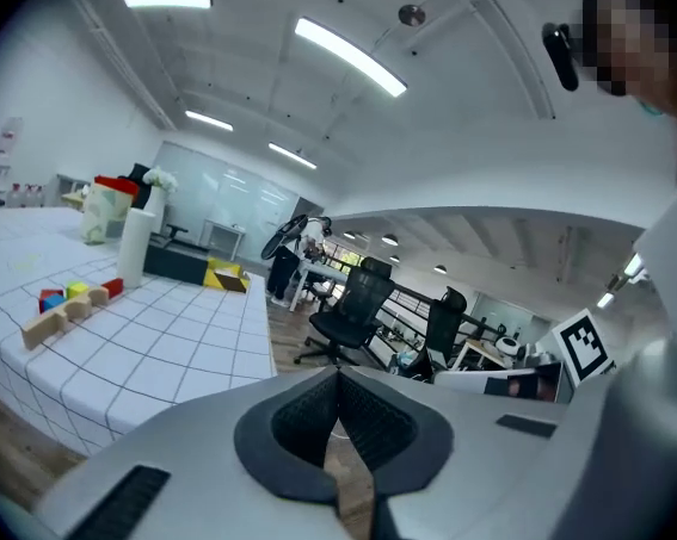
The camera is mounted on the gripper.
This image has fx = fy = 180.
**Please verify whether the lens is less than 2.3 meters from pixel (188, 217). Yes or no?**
no

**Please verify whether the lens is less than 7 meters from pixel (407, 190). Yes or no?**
yes

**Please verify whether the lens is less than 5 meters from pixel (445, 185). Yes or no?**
yes

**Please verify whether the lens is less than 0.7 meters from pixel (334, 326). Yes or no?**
no

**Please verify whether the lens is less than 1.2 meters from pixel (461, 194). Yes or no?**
no

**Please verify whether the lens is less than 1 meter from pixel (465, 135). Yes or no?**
no

